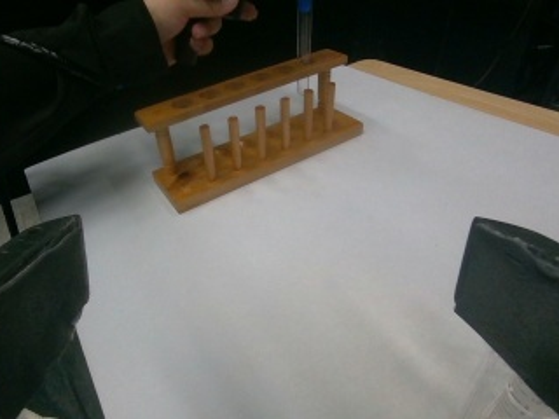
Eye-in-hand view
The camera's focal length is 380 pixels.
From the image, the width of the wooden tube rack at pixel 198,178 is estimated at 10cm.
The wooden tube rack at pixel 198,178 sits 39cm from the camera.
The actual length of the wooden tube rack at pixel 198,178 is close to 20cm.
